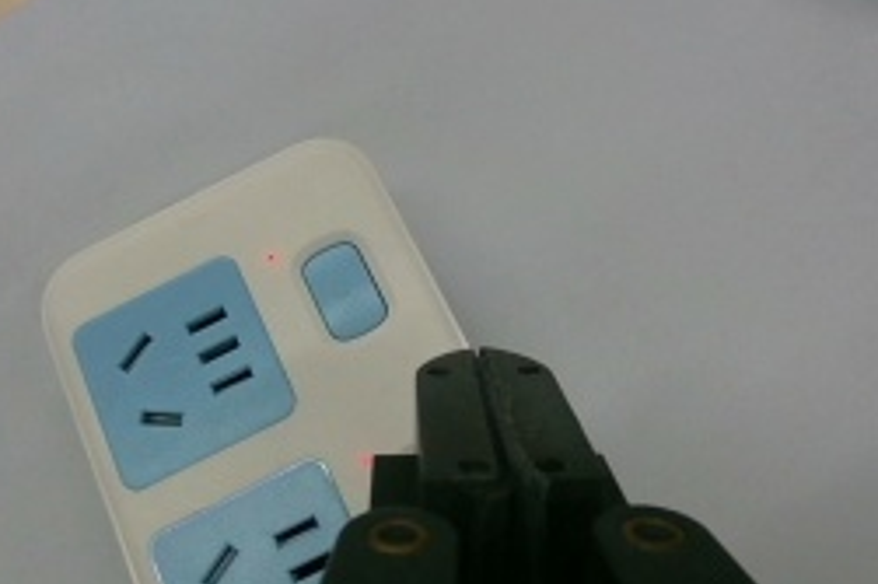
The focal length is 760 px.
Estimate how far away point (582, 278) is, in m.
0.167
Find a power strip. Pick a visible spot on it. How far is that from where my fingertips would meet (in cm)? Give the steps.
Where the fingertips would meet: pixel (481, 411), depth ≈ 11.4 cm
Power strip: pixel (250, 319), depth ≈ 13.9 cm
Ahead = object depth - fingertip depth = 13.9 - 11.4 = 2.5 cm
Right of the fingertips ≈ -4.0 cm
Down from the fingertips ≈ -1.5 cm
Distance = √(ahead² + right² + down²) = √(2.5² + (-4.0)² + (-1.5)²) = 4.9 cm
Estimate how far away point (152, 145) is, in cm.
18.7
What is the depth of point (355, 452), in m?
0.131
